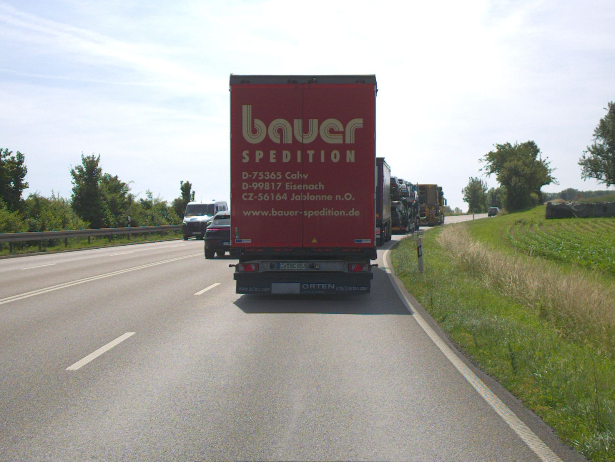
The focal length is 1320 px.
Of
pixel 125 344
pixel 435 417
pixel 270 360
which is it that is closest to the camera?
pixel 435 417

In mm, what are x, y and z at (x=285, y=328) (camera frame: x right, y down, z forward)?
(-297, 1283, 17556)

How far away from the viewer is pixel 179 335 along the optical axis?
16348 millimetres

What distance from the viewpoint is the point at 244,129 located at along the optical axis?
22.3 metres

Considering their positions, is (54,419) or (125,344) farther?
(125,344)

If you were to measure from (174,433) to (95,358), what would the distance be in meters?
4.84

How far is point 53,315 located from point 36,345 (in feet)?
14.3

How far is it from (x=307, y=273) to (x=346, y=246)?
299 centimetres

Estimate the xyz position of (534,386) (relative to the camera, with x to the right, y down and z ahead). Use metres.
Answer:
(2.02, 1.37, 11.73)

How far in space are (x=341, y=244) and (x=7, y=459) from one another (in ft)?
47.8

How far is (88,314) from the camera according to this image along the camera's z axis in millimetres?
19744

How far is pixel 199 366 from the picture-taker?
13.2m

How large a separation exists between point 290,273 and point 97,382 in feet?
43.7

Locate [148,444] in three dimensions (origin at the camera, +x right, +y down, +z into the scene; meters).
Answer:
(-1.04, 1.38, 8.60)

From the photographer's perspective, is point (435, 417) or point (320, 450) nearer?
point (320, 450)

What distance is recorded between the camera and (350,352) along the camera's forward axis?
14.5 meters

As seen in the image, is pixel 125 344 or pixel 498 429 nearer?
pixel 498 429

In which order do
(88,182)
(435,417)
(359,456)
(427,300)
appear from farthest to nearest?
(88,182) > (427,300) > (435,417) > (359,456)

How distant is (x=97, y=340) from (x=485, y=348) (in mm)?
4569

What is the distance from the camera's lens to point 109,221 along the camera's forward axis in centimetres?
7409

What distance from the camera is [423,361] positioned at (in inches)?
540

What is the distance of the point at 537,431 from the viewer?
9.41 meters

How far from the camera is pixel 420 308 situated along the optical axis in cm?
2101
